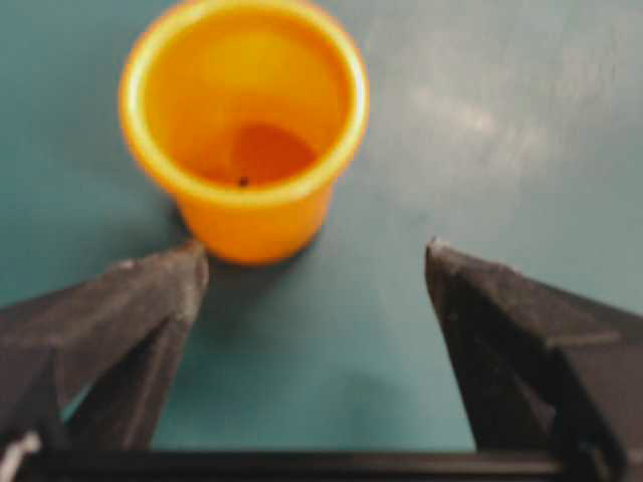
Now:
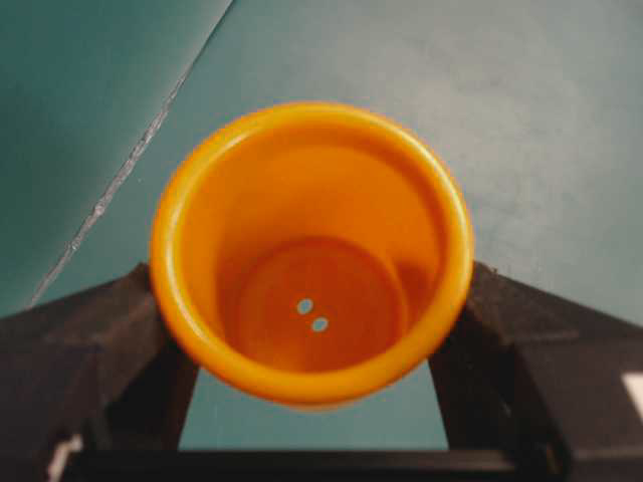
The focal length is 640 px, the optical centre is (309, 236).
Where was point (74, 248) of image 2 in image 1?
out of view
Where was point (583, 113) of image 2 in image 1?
out of view
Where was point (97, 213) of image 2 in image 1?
out of view
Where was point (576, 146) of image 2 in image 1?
out of view
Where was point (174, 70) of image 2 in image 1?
out of view
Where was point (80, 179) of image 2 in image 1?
out of view
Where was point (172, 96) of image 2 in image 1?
out of view
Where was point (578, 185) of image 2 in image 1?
out of view
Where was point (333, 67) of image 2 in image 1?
out of view
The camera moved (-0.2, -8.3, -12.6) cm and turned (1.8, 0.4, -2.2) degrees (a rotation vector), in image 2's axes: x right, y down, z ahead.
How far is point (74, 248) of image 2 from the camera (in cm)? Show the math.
Match in image 1: out of view, so can't triangulate
Estimated depth ≈ 36.9 cm
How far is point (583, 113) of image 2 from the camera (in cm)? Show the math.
Match in image 1: out of view, so can't triangulate
Estimated depth ≈ 42.1 cm
